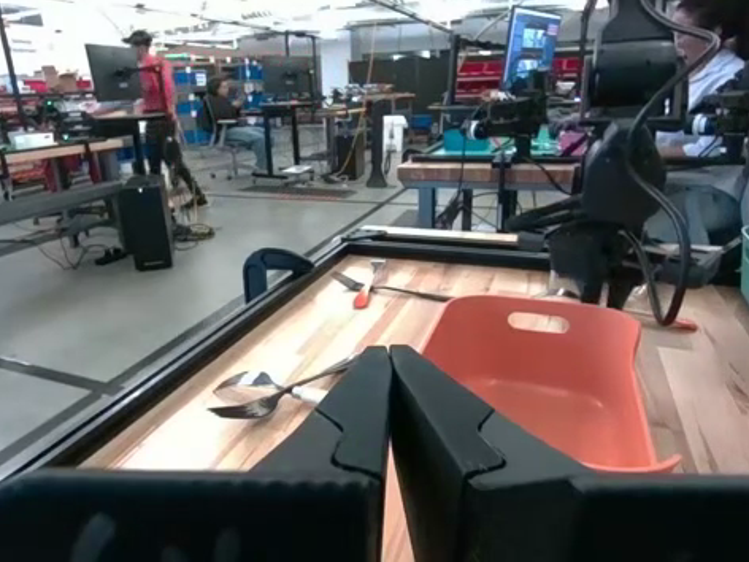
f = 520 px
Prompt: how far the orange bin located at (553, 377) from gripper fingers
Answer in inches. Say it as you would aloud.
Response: Fourteen inches.

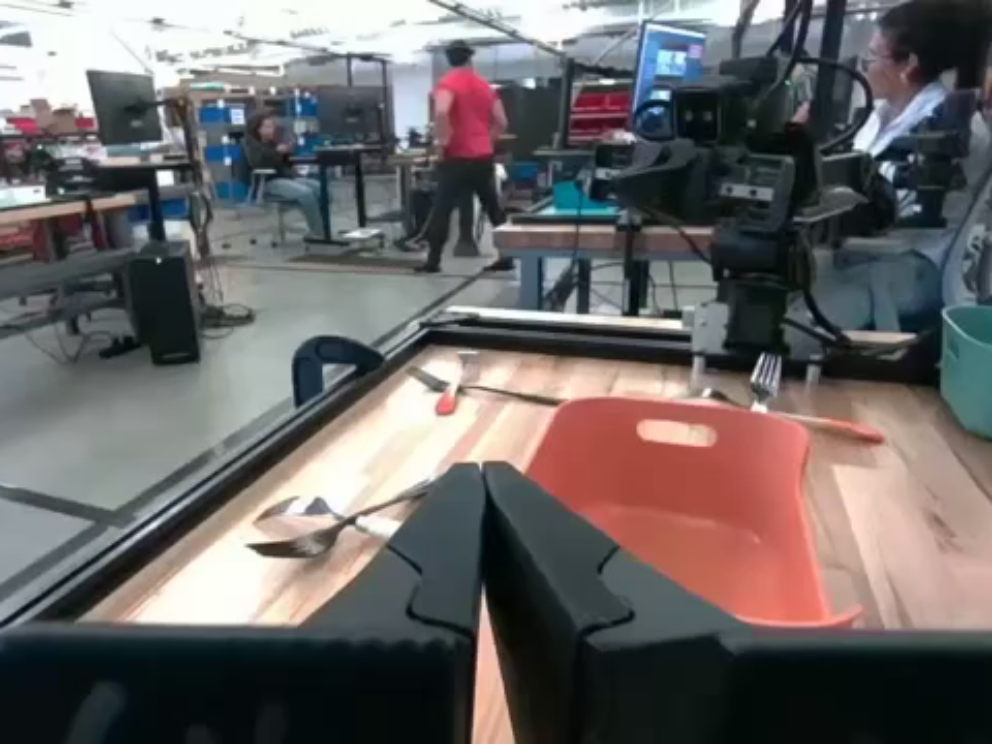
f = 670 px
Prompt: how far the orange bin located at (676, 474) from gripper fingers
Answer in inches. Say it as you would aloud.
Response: Fourteen inches.

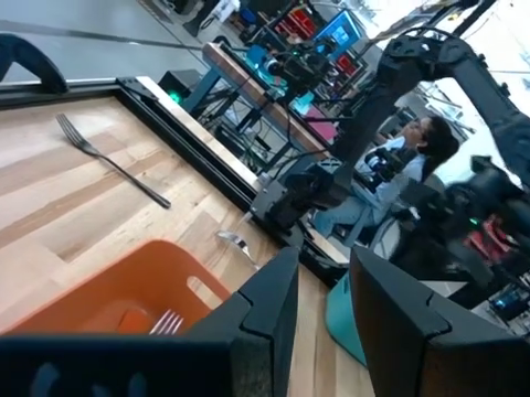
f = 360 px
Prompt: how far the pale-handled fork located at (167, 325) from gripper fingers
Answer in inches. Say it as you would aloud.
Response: Eleven inches.

